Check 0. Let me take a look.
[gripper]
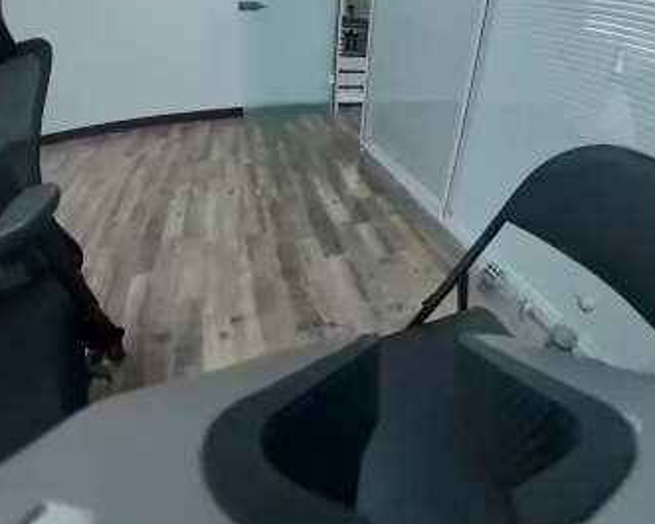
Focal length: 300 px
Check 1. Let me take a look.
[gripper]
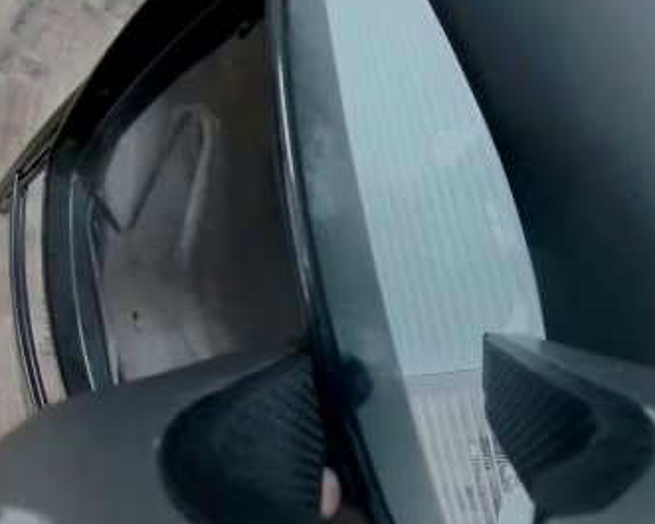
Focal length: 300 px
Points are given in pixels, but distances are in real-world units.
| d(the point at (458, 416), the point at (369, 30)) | 770 mm. |
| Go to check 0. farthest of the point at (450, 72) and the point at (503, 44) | The point at (450, 72). |
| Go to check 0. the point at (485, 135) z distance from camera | 925 mm. |
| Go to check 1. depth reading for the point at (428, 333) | 465 mm. |
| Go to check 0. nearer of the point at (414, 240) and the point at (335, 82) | The point at (414, 240). |
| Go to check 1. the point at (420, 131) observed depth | 438 mm. |
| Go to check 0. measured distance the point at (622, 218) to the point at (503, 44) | 826 mm. |
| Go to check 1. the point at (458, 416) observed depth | 486 mm. |
